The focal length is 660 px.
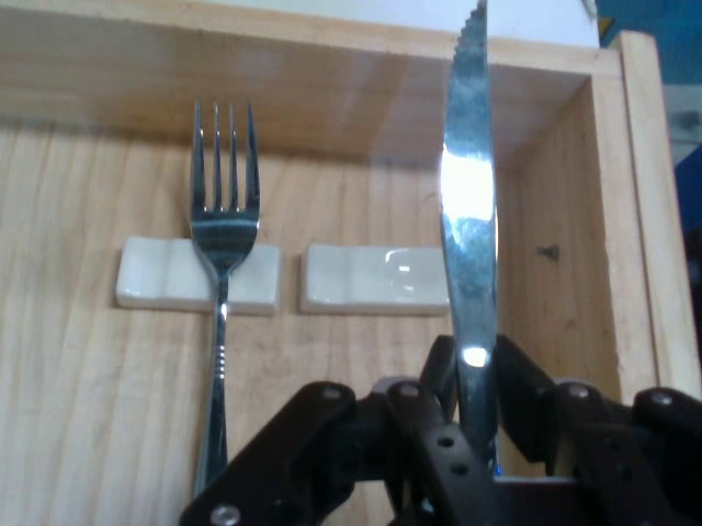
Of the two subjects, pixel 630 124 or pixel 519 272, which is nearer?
pixel 630 124

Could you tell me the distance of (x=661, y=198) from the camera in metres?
0.27

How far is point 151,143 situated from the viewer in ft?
1.17

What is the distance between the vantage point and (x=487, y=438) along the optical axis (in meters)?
0.17

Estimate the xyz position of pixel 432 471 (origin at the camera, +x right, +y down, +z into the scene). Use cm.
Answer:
(1.3, 3.3, 10.6)

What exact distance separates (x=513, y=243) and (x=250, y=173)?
0.14 meters

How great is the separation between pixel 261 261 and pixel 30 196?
12.3 cm

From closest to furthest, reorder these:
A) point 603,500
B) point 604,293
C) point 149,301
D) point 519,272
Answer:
point 603,500
point 604,293
point 149,301
point 519,272

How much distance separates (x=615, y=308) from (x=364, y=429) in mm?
156

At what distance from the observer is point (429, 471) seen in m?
0.11

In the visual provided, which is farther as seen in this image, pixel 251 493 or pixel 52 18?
pixel 52 18

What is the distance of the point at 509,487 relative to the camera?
110 millimetres

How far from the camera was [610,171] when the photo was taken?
278 millimetres

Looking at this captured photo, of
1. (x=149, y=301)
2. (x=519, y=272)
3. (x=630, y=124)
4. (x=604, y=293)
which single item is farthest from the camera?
(x=519, y=272)

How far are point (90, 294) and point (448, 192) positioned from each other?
0.685ft

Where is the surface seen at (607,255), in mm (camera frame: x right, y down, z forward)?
(101, -2, 265)

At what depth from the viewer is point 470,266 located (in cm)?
18.0

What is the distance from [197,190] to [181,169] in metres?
0.04

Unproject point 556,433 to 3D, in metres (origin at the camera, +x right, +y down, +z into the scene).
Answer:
(0.040, 0.034, 0.132)

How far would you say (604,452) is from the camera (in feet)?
0.36

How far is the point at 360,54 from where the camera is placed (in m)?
0.29

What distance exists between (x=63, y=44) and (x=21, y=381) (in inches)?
6.01

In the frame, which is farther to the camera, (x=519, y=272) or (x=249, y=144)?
(x=519, y=272)
